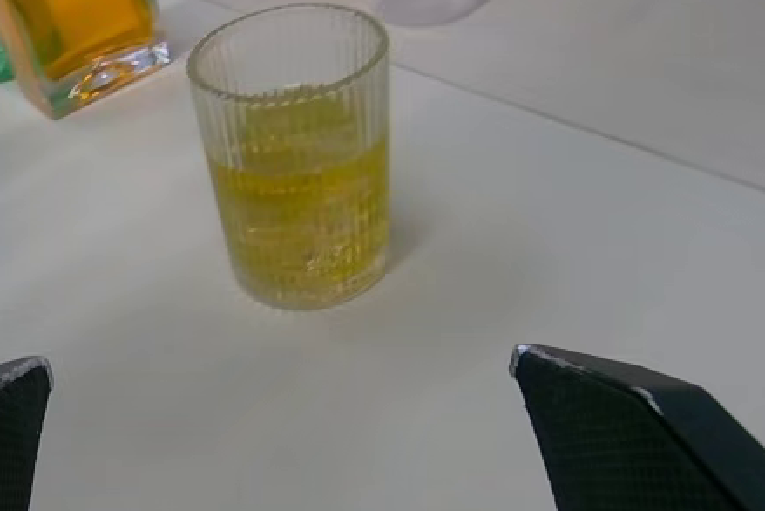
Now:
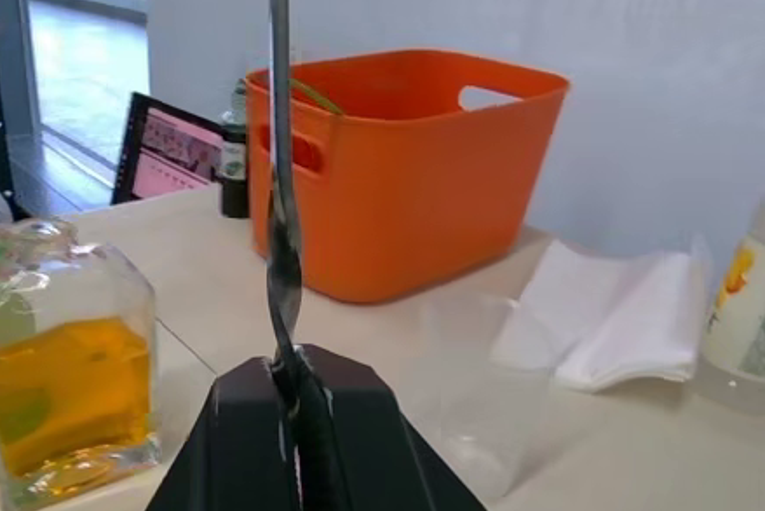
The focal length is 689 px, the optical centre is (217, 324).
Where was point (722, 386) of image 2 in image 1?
out of view
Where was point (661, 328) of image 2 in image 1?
out of view
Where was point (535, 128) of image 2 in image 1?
out of view
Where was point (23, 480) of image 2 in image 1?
[60, 85]
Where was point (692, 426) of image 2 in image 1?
out of view
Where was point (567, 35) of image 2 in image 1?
out of view
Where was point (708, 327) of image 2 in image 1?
out of view
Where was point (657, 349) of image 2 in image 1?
out of view
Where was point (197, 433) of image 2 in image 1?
on the gripper
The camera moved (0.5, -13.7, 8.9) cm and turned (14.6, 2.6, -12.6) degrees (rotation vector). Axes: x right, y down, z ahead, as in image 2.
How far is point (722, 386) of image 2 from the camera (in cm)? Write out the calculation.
In image 1: out of view, so can't triangulate
Estimated depth: about 44.4 cm
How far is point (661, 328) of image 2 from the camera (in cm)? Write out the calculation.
In image 1: out of view, so can't triangulate
Estimated depth: about 45.6 cm
